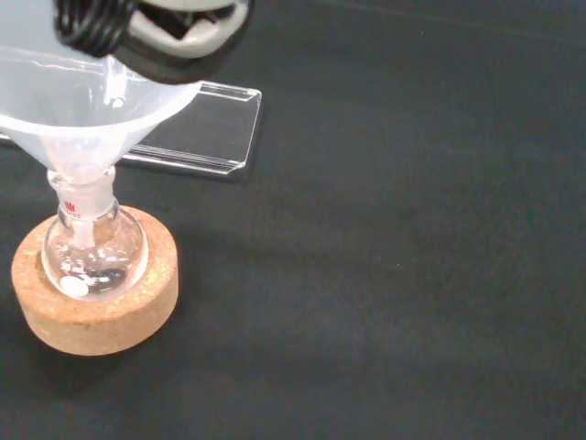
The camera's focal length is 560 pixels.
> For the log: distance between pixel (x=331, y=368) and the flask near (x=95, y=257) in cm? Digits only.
13.1
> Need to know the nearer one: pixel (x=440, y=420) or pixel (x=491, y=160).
pixel (x=440, y=420)
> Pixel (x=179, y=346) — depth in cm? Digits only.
28.9
